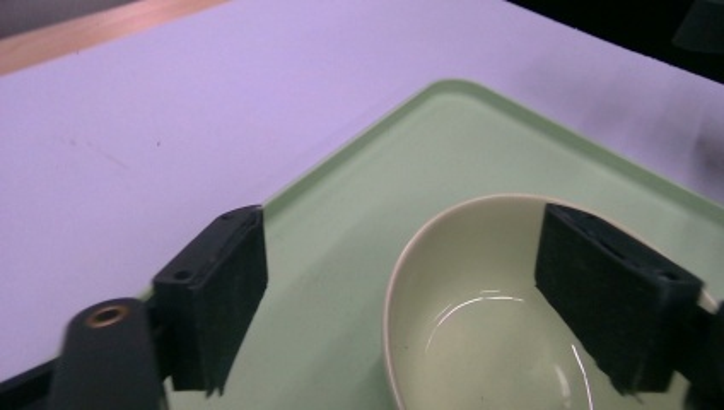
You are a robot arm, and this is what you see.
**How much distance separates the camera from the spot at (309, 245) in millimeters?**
200 mm.

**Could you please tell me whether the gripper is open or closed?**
The gripper is open.

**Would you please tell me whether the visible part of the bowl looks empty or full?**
The visible part of the bowl looks empty.

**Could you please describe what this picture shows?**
A black two-fingered gripper is positioned over a pale, glossy bowl on a light green tray, which rests on a pale lavender surface.

